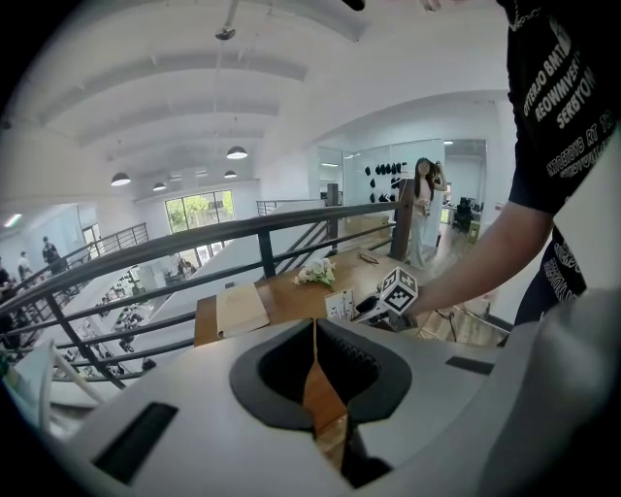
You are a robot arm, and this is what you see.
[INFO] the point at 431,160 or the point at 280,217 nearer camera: point at 280,217
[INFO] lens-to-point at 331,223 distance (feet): 9.0
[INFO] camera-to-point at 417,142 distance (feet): 8.0
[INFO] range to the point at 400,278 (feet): 1.0
